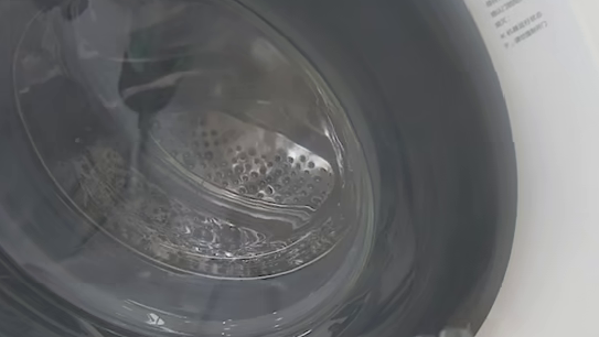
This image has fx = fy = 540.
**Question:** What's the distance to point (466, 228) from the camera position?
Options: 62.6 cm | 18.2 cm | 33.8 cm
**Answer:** 33.8 cm

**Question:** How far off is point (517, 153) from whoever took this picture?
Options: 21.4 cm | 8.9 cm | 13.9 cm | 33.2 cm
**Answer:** 33.2 cm

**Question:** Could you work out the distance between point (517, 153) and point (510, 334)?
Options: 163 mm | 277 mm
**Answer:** 163 mm

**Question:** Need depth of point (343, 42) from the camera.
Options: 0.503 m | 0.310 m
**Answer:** 0.310 m

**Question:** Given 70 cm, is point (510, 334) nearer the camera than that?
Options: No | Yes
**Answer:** Yes

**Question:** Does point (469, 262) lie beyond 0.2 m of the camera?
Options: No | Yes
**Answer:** Yes

